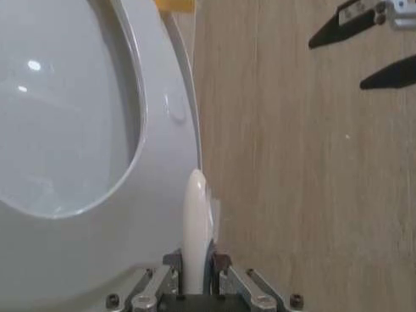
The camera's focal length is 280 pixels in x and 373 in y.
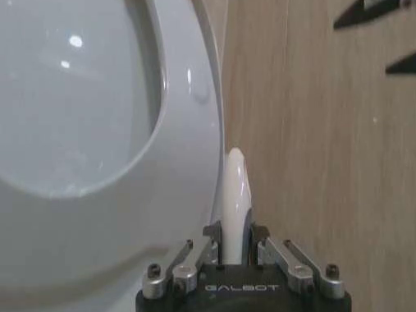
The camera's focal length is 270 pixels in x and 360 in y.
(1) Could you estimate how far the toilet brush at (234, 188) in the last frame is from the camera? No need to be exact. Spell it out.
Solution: eighteen centimetres
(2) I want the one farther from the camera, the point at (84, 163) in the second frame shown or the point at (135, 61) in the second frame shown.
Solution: the point at (135, 61) in the second frame shown
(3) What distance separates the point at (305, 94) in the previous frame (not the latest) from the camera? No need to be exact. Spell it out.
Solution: sixty-two centimetres
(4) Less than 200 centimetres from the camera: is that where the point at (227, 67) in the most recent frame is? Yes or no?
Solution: yes
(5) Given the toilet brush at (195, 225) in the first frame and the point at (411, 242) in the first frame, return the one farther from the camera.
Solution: the point at (411, 242) in the first frame
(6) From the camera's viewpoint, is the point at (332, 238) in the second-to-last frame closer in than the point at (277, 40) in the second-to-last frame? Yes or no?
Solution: yes
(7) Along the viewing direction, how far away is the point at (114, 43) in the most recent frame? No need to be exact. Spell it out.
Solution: thirty-six centimetres
